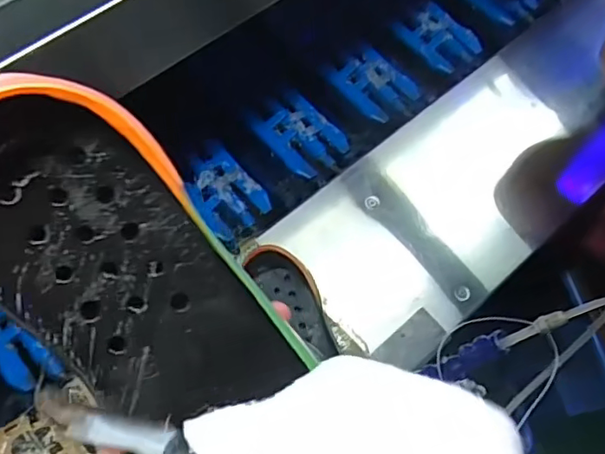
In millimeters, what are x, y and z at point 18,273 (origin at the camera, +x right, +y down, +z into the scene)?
(-113, 18, 225)

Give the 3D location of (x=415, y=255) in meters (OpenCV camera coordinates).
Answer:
(0.247, 0.061, 1.236)

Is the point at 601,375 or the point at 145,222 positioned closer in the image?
the point at 145,222

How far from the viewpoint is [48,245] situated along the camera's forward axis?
0.764 feet

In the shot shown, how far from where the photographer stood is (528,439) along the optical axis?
3.711 feet

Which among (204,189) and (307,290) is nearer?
(307,290)

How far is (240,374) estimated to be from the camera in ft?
0.852

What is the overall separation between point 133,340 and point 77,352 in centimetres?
2.3

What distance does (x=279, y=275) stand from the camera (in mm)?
627

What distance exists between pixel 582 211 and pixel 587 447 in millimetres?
440

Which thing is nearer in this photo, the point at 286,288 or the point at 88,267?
the point at 88,267

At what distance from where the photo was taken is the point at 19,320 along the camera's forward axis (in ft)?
0.719

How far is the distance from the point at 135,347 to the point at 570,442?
40.01 inches

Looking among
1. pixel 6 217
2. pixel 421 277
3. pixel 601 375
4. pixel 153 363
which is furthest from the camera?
pixel 421 277

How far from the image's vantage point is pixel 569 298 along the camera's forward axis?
3.215 feet

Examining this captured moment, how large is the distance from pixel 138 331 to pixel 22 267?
5.4 centimetres

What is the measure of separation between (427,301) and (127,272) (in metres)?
1.059

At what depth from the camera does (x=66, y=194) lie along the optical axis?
23.4cm

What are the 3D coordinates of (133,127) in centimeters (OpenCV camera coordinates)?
(-6.8, -4.0, 23.0)

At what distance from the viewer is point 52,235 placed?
23.4 cm

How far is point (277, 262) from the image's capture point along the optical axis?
625 millimetres

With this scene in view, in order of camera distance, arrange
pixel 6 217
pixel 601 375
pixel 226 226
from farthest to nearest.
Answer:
pixel 601 375, pixel 226 226, pixel 6 217

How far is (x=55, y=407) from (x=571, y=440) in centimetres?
104.7
